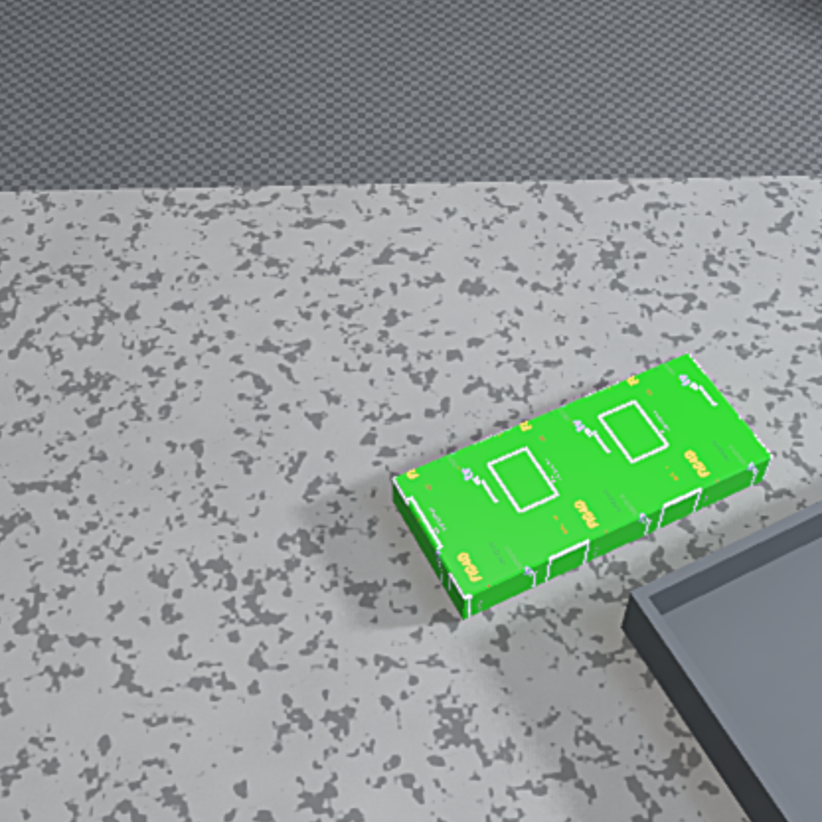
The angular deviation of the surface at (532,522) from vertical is 90°.
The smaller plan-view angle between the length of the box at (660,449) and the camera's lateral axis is 27°.
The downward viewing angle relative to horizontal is 54°.
